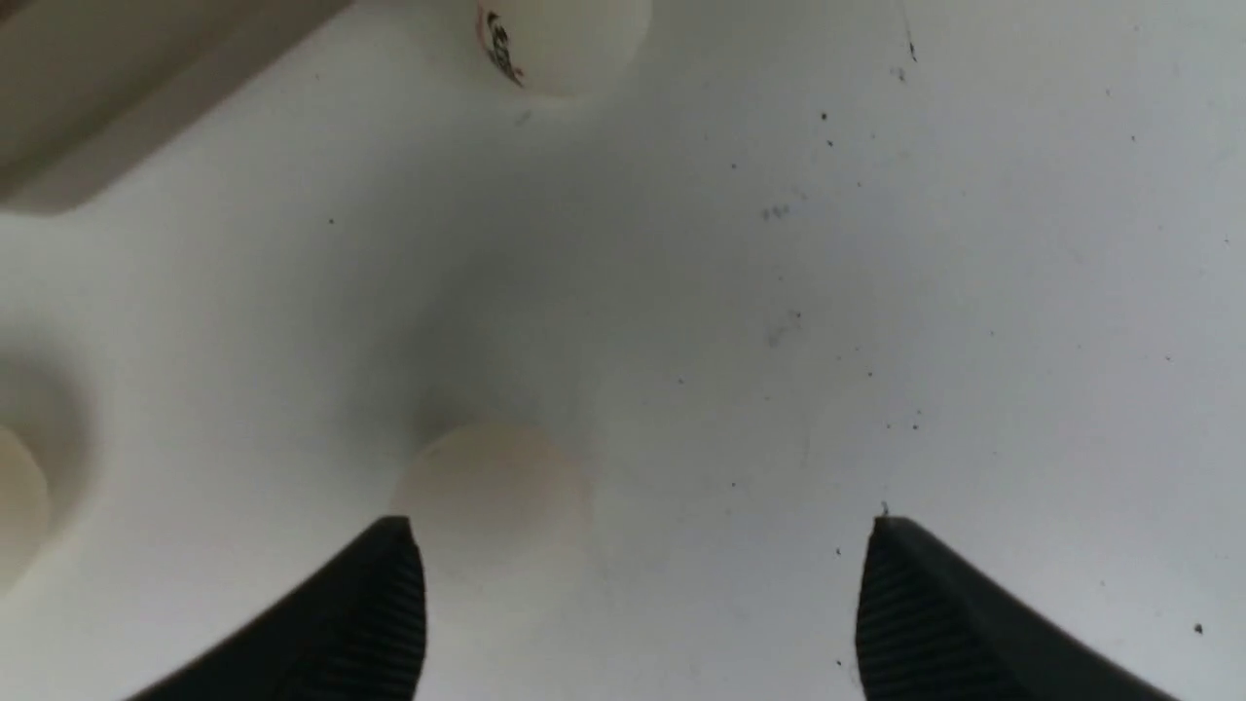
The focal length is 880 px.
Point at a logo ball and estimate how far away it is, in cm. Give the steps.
Pixel: (559, 38)
Edges: (480, 51), (638, 51)
Apparent size = 638 - 480 = 158 px
Real size: about 3.4 cm
Distance from the camera = focal length * real size / apparent size = 880 * 3.4 / 158 = 18.9 cm
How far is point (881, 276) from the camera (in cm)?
22.6
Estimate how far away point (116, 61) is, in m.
0.180
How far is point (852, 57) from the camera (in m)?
0.235
